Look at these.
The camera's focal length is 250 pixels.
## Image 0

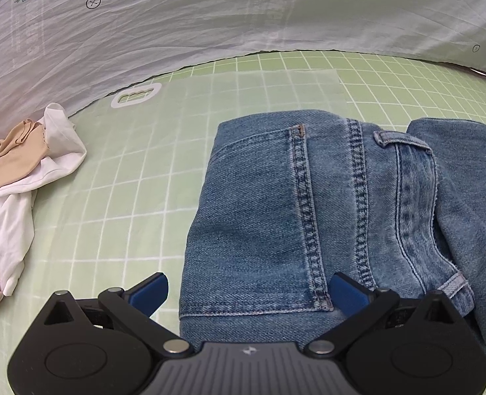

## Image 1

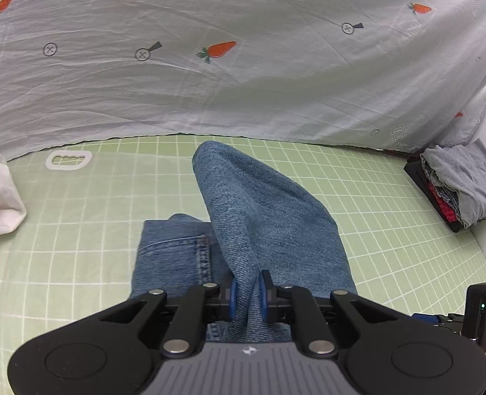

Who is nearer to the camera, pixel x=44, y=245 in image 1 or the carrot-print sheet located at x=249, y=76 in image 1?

pixel x=44, y=245 in image 1

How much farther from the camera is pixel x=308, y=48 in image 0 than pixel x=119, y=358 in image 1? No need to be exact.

331 mm

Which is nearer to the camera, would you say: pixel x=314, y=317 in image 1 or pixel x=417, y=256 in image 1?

pixel x=314, y=317 in image 1

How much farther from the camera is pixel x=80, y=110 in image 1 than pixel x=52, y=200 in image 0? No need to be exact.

114 mm

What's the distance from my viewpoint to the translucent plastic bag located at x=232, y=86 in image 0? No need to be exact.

333 mm

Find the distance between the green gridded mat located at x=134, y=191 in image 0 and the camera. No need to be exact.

252 mm

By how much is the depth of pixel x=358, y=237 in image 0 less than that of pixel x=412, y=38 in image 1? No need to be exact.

228 mm

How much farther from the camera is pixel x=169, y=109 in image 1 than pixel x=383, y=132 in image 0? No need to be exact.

313 mm

